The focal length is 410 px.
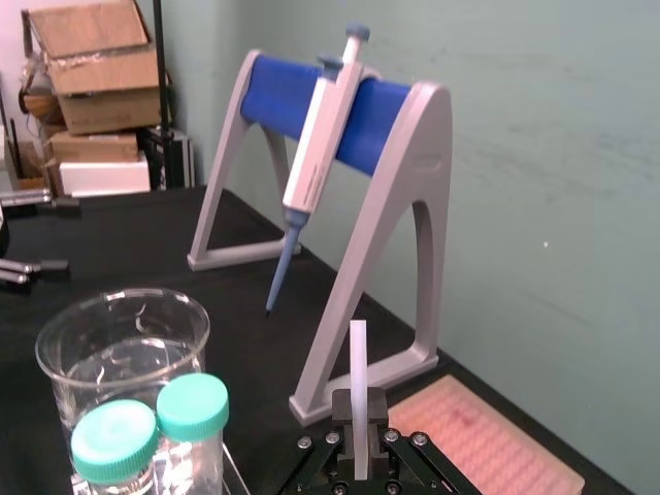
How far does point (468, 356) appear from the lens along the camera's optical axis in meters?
0.780

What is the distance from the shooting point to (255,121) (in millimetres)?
454

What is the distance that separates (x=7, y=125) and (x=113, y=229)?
6.936 ft

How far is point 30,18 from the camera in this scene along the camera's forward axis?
1.415 meters

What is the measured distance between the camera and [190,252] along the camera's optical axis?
0.582m

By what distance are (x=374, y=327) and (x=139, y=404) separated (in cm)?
31.9

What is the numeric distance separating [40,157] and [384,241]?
2503 millimetres

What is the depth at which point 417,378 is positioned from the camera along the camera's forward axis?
1.331ft

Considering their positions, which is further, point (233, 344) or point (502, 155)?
point (502, 155)

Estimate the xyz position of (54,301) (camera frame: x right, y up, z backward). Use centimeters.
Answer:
(-31.1, -5.3, -44.7)

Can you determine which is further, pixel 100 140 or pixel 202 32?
pixel 100 140

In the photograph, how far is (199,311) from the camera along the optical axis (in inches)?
10.80

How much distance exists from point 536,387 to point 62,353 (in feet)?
2.254

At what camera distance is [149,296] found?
287 millimetres

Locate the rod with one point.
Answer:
[358,362]

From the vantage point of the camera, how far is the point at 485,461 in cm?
27.1

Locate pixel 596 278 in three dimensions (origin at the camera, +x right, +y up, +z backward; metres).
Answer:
(0.371, -0.035, -0.569)

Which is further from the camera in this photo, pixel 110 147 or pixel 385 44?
pixel 110 147
